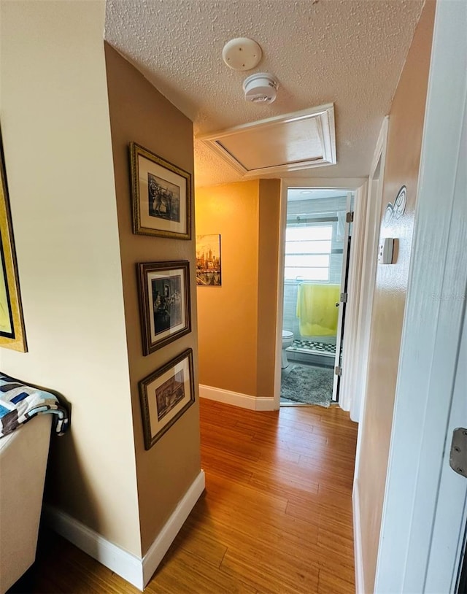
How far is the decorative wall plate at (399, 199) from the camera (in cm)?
80.6
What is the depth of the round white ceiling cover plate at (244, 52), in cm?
83.6
